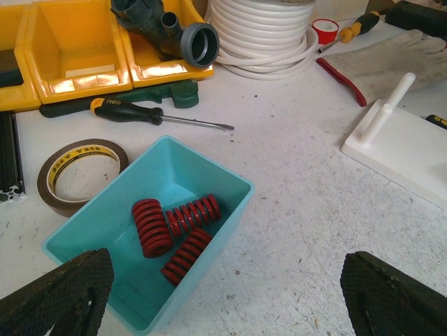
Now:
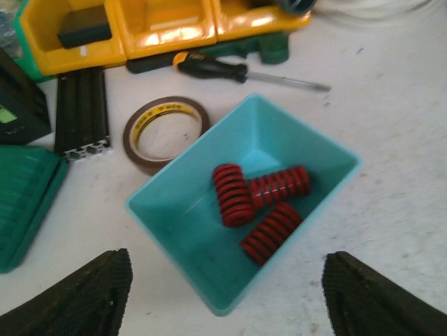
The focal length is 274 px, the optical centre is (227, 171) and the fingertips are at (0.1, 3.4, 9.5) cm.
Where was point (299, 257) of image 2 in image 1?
[216, 275]
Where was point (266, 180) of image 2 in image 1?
[182, 210]
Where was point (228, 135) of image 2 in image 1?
[145, 173]
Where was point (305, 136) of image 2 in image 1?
[211, 170]
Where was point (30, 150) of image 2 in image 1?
out of view
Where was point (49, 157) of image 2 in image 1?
out of view
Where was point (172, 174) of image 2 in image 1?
[92, 213]
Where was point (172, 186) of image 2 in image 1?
[91, 224]
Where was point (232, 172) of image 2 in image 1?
[151, 206]
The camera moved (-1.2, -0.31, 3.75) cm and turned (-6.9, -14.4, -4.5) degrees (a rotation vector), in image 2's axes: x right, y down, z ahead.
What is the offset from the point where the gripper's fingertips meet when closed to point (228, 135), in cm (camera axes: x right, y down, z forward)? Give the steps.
Match in image 1: (145, 173)
Lens distortion: small, but the parallax is too slight for a reliable depth
Depth by eye ~ 24.1 cm
Right of the camera = (x - centre x) * depth / focal length = (228 - 227) * 24.1 / 274 = 0.1 cm
Down from the camera = (y - centre y) * depth / focal length = (135 - 171) * 24.1 / 274 = -3.2 cm
From the fingertips = (right, down, depth) - fingertips = (0.1, -3.2, 24.1) - (0.1, 3.4, 9.5) = (0.0, -6.6, 14.6) cm
Between the fingers? no
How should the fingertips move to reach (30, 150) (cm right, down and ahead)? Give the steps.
Match in image 1: out of view, so can't triangulate
Depth by eye ~ 26.7 cm
Right of the camera ~ -19.6 cm
Down from the camera ~ -2.0 cm
From the fingertips = (right, down, depth) - fingertips = (-19.6, -2.0, 26.7) - (0.1, 3.4, 9.5) = (-19.7, -5.4, 17.2) cm
Between the fingers? no
